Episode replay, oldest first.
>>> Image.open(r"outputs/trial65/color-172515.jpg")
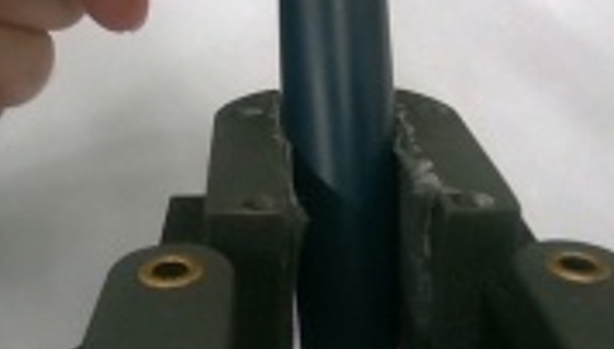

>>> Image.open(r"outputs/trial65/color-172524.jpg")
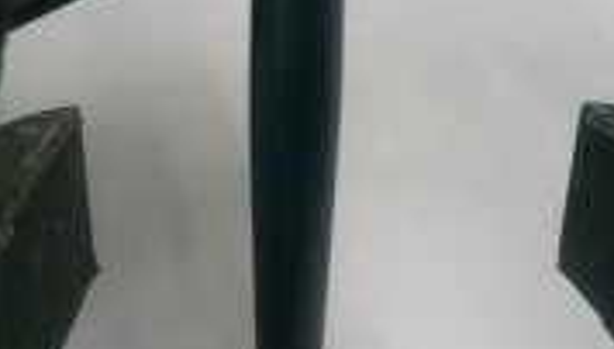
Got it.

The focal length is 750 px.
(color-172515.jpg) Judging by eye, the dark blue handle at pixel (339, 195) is 4in from the camera.
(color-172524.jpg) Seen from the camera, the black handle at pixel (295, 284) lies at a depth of 4in.
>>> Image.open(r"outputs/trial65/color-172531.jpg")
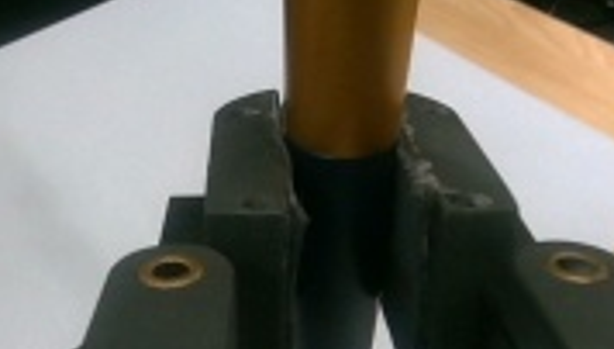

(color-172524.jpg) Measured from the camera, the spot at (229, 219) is 11in away.
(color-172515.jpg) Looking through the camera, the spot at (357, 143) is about 4in away.
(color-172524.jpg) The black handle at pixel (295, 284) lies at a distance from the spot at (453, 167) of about 7in.
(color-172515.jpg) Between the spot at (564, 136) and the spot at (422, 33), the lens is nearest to the spot at (564, 136).
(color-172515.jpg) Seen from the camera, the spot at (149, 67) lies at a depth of 14in.
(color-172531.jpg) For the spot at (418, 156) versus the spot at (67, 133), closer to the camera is the spot at (418, 156).
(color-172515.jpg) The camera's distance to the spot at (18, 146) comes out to 13in.
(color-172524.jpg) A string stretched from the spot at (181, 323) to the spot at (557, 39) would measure 7in.
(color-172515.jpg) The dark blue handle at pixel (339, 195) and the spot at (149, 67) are 11in apart.
